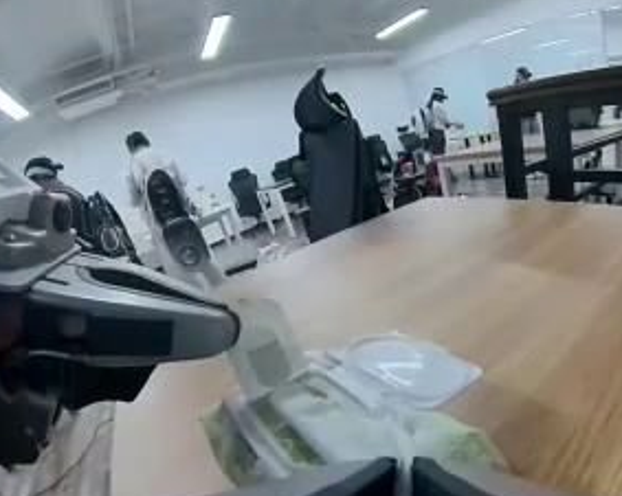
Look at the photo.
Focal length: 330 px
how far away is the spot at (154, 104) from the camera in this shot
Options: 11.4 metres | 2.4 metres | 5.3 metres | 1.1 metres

5.3 metres

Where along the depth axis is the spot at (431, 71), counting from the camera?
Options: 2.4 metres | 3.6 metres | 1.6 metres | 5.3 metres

5.3 metres

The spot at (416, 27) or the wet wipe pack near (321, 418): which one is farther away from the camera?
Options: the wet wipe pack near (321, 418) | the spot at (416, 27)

the spot at (416, 27)

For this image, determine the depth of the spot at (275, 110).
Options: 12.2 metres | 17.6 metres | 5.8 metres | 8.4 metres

5.8 metres

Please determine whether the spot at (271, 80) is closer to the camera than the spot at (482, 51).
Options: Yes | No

No

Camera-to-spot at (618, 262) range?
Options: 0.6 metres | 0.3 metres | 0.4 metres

0.3 metres

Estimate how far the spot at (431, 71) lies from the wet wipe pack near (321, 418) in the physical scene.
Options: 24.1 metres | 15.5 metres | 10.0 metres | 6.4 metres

6.4 metres

